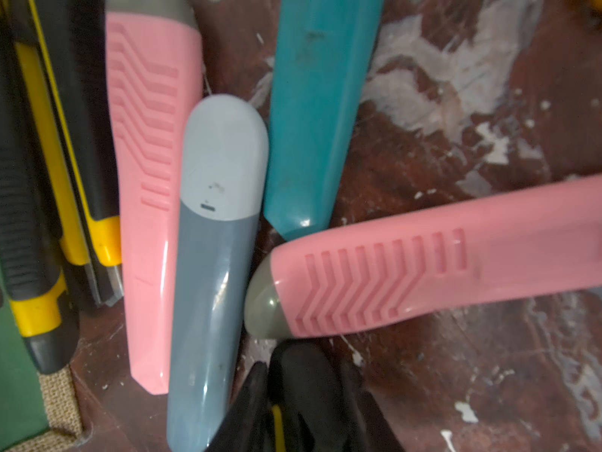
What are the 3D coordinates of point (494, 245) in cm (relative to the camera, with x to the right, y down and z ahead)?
(5.1, 0.5, 6.7)

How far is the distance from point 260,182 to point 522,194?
0.241ft

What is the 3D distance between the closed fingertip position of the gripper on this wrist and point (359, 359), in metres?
0.022

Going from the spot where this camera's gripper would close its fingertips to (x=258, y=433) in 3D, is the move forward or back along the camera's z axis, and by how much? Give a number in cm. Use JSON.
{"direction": "back", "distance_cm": 1.9}

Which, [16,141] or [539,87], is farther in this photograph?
[16,141]

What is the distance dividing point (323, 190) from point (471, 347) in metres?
0.071

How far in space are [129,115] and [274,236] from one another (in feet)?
0.207

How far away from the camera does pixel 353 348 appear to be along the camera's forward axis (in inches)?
3.82

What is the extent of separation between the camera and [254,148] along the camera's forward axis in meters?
0.077

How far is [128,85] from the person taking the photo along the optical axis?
0.084 metres

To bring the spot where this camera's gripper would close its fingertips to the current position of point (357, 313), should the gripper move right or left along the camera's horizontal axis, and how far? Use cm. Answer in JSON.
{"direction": "right", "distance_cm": 1.7}

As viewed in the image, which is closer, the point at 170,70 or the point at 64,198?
the point at 170,70

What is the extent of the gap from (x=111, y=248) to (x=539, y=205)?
14.4 centimetres

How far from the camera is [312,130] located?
0.251 ft

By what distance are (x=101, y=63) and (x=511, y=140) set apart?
0.454ft

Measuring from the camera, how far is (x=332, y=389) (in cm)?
8.0

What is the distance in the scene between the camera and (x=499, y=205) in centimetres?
6.8

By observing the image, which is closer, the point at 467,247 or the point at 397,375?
the point at 467,247

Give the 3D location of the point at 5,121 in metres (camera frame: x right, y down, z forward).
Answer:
(-0.102, -0.034, 0.087)

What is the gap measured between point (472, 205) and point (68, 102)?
5.35 inches

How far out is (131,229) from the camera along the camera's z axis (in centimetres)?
9.8

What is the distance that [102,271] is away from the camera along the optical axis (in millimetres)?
111

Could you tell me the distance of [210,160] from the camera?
8.1cm

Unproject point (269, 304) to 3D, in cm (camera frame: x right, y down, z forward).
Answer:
(-1.1, 2.5, 8.6)

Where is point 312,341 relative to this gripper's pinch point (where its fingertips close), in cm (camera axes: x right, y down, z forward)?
(0.4, -0.8, 0.5)
